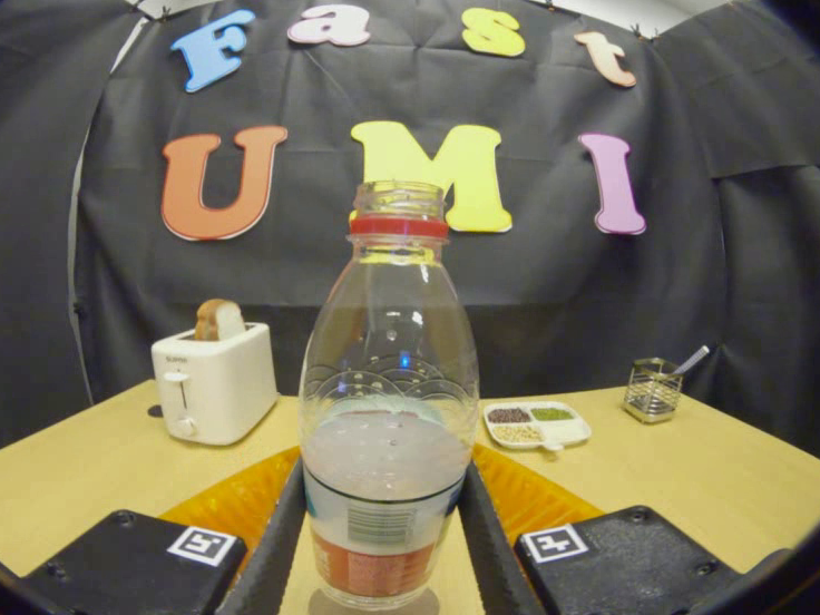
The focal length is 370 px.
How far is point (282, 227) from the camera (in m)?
0.725
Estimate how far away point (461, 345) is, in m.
0.108
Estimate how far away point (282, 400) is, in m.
0.653
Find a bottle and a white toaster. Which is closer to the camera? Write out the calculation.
Bottle: pixel (391, 353), depth ≈ 10.0 cm
White toaster: pixel (213, 373), depth ≈ 43.5 cm
Comparison: 10.0 < 43.5
Closer: bottle
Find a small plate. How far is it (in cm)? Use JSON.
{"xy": [534, 423], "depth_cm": 49.1}
